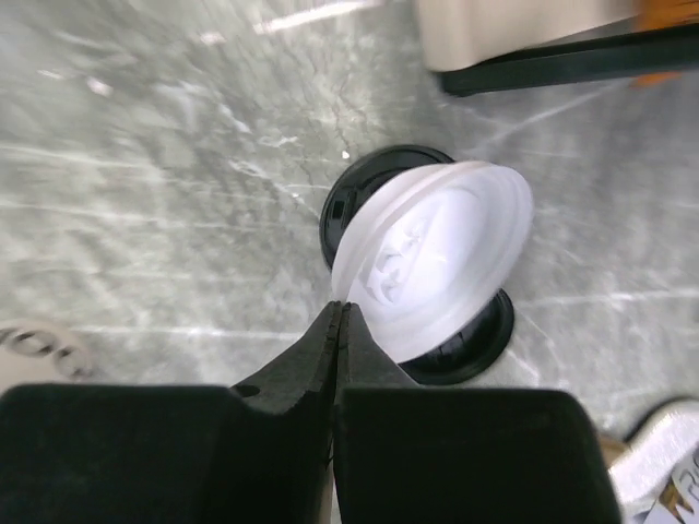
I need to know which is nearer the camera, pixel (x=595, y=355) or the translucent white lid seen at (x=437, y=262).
translucent white lid seen at (x=437, y=262)
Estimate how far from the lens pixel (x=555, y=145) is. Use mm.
259
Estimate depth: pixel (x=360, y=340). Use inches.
4.2
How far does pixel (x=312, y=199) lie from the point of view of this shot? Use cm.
24.4
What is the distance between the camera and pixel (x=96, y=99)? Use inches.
7.8
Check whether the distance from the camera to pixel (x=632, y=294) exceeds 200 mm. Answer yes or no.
Yes.
